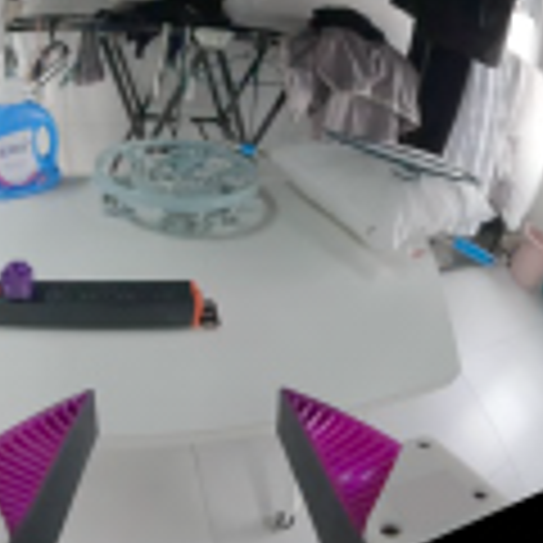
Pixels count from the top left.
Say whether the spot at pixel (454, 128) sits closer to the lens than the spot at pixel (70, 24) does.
no

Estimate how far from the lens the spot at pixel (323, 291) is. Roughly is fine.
61 centimeters

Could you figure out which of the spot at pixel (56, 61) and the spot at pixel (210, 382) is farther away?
the spot at pixel (56, 61)

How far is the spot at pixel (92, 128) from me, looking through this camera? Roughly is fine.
166 centimeters

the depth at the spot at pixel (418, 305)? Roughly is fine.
64 centimeters

